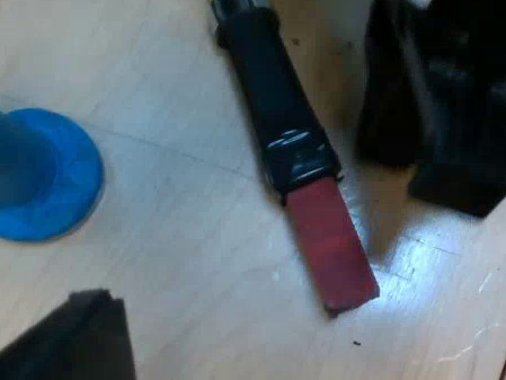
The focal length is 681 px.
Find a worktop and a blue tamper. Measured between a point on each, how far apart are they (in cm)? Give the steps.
Worktop: pixel (133, 62), depth ≈ 27.9 cm
Blue tamper: pixel (26, 169), depth ≈ 22.7 cm
Offset in the image plane ≈ 4.9 cm
Depth offset = 27.9 − 22.7 = 5.2 cm
Total distance = √(offset in the image plane² + depth offset²) = √(4.9² + 5.2²) = 7.1 cm
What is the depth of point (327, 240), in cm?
24.2
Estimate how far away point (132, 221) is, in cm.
26.6
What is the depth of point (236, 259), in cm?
26.4
